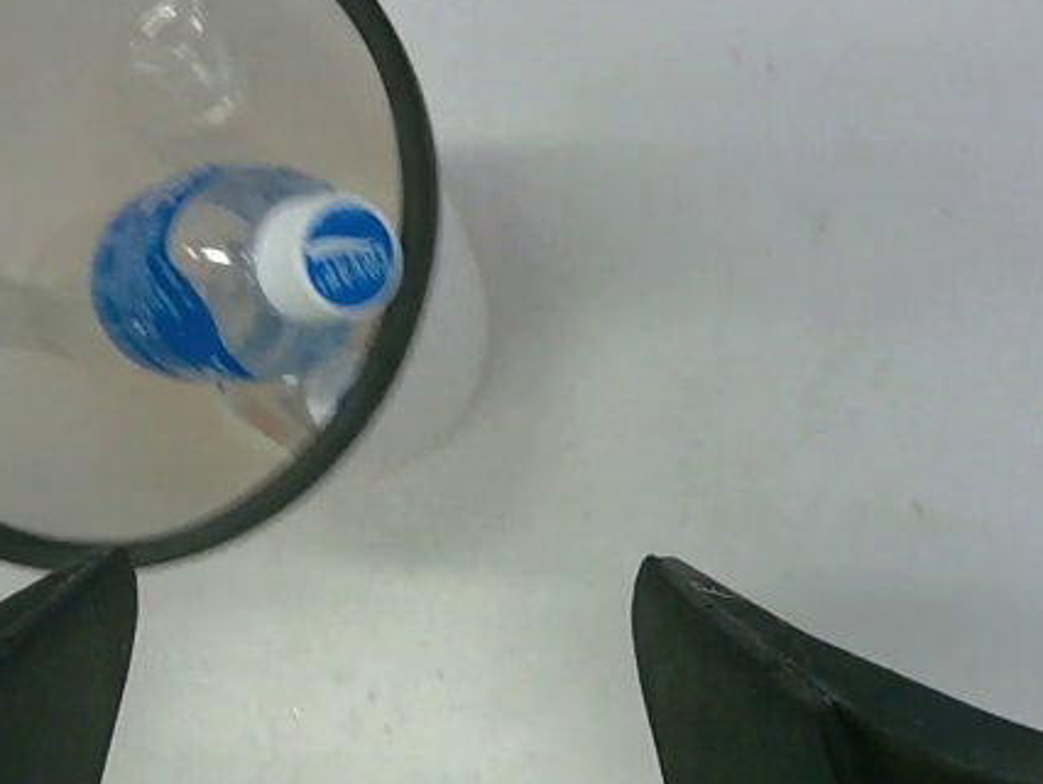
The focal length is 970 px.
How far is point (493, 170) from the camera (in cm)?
48.4
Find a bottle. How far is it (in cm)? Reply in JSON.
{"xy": [238, 275], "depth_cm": 24.8}
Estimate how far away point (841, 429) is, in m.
0.446
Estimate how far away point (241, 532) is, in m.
0.255
